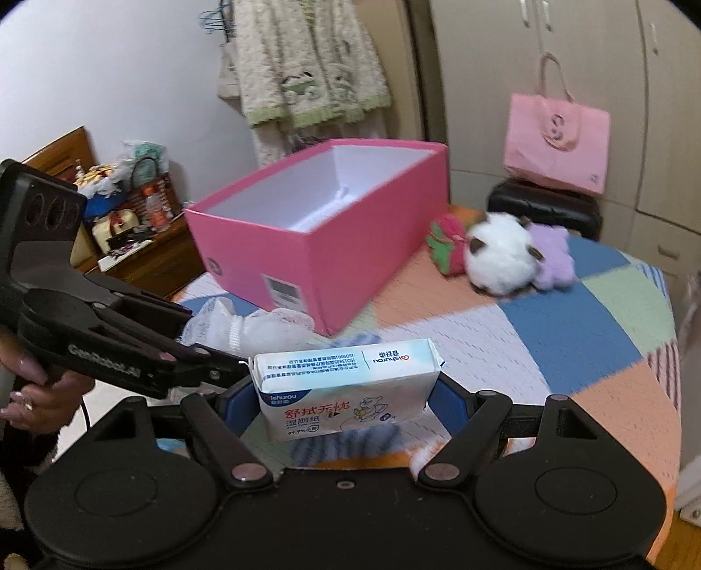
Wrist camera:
the spot at <137, 203> distance from viewpoint: 1105 millimeters.
extra camera distance the spot at <437, 194> compared to the spot at <402, 308>: 82 millimeters.
Euclidean the spot at <402, 308>–the spot at <340, 222>: 113 millimeters.
camera range to the spot at <100, 153>: 1004 millimeters.
the spot at <473, 276> z distance from camera: 306 millimeters.
depth to the spot at <340, 222>: 258 millimeters.
distance between the spot at <137, 203> and the spot at <295, 348>: 1317 millimeters.
